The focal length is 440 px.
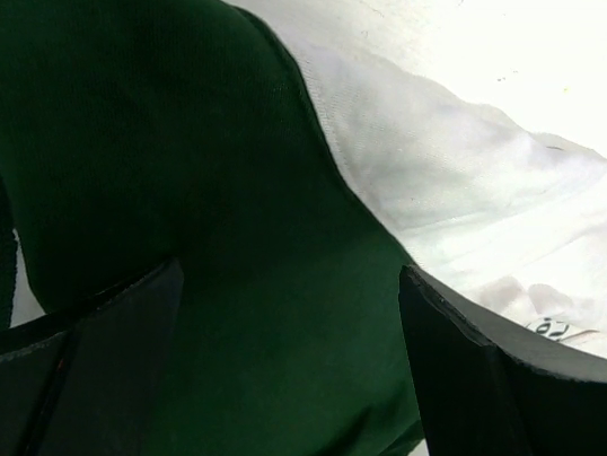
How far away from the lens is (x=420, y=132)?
0.574 ft

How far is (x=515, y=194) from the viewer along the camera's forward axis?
0.225 meters

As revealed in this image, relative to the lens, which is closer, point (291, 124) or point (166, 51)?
point (166, 51)

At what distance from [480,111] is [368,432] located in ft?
0.601

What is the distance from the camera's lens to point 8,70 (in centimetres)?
10.1

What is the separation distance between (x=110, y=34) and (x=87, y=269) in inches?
2.61

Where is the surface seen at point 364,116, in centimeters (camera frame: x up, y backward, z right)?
(4.0, -16.0, 2.2)

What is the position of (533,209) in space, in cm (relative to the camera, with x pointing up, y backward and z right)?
(1.1, -25.3, 13.3)

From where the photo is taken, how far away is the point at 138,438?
0.387ft

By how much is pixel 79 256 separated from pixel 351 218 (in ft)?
0.332

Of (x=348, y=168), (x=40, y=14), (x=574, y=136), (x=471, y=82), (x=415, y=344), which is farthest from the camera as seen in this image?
(x=574, y=136)

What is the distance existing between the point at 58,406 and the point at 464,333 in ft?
0.256

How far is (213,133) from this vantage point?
135 mm

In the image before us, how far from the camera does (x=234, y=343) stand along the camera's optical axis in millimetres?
174

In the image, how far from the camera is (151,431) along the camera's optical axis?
0.542ft

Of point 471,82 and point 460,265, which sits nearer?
point 471,82

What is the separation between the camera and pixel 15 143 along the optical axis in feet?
0.356

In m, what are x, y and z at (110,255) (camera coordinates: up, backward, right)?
(-0.008, -0.133, -0.058)

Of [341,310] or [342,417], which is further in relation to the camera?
[342,417]

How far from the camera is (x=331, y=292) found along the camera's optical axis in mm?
192

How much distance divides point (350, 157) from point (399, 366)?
0.132 m

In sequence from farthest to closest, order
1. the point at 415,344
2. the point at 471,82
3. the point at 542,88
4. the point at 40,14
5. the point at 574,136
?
the point at 574,136
the point at 542,88
the point at 471,82
the point at 415,344
the point at 40,14
